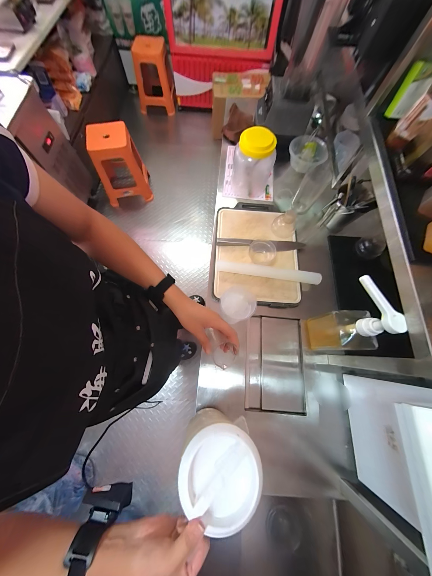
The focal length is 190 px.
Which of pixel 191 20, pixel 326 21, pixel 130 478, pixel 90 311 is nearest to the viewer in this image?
pixel 90 311

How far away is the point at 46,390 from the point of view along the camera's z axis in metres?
0.18

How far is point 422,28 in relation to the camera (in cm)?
38.2

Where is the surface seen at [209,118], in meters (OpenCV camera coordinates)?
(-0.068, -1.684, 1.875)

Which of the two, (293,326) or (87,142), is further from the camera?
(87,142)

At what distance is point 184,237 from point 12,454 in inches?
60.61

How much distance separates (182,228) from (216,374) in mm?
1184

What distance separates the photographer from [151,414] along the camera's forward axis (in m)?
1.19

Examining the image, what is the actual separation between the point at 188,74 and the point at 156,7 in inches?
16.78

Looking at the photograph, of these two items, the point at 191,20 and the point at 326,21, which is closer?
the point at 326,21

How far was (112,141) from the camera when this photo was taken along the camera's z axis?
132.9cm

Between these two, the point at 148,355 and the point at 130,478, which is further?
the point at 130,478

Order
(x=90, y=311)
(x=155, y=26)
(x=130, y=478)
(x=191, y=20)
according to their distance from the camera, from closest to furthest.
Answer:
(x=90, y=311), (x=130, y=478), (x=191, y=20), (x=155, y=26)

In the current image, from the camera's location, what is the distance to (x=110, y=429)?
1.15 metres

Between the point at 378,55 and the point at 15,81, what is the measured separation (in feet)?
5.40

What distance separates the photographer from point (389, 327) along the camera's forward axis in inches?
14.57

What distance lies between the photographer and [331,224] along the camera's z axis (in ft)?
2.37

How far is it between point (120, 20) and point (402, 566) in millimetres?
3470

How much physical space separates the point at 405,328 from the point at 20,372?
57.1 centimetres

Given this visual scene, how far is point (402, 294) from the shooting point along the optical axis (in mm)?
383

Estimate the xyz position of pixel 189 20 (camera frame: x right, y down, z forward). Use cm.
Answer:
(-20.1, -204.1, 143.8)

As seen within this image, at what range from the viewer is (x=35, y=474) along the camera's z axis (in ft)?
0.58

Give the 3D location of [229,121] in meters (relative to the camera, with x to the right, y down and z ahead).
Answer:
(0.066, -0.809, 0.913)
